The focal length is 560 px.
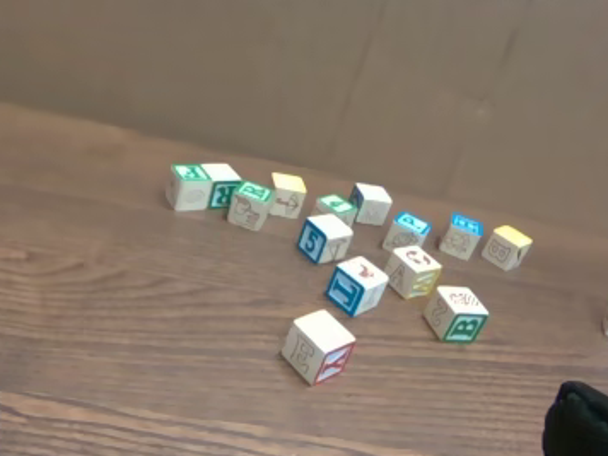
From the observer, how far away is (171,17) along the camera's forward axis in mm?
560

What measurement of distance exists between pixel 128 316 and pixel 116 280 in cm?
3.7

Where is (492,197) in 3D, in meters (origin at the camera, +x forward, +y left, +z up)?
(0.698, -0.227, 0.038)

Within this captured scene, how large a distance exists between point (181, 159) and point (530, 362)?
369mm

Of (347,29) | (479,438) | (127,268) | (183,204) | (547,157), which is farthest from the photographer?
(547,157)

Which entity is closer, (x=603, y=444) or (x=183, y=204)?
(x=603, y=444)

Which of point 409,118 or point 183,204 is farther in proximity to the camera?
point 409,118

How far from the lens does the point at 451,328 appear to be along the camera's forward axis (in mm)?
428

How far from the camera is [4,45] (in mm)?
565

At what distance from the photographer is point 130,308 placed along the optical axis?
359mm

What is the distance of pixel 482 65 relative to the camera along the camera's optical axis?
611 mm

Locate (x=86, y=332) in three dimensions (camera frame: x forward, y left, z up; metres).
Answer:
(0.329, 0.134, -0.064)

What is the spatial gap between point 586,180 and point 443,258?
26.7 centimetres

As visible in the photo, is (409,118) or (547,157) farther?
(547,157)

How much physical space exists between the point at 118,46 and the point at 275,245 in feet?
0.937

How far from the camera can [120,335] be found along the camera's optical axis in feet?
1.101

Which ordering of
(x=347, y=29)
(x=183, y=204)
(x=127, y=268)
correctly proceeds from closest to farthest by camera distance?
(x=127, y=268) < (x=183, y=204) < (x=347, y=29)

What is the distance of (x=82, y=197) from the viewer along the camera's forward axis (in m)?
0.454

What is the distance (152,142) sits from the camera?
0.585 m

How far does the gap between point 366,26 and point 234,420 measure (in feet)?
1.402

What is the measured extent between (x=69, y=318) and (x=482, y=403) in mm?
276

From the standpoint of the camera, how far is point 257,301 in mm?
407

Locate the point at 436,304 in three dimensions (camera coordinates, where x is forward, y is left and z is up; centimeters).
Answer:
(43.9, -10.0, -5.9)
